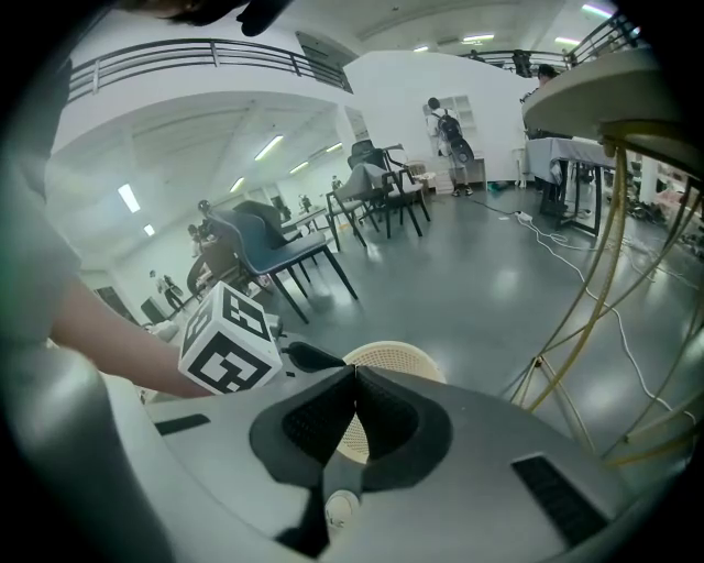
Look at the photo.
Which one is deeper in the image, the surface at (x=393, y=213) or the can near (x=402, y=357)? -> The surface at (x=393, y=213).
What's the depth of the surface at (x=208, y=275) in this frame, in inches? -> Roughly 49.7in from the viewpoint.
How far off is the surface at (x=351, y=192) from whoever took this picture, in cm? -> Depth: 148.1cm.
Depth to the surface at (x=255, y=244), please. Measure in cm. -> About 95.0cm.
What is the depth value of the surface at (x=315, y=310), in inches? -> Looks like 43.7in.
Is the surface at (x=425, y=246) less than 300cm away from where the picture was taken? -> yes
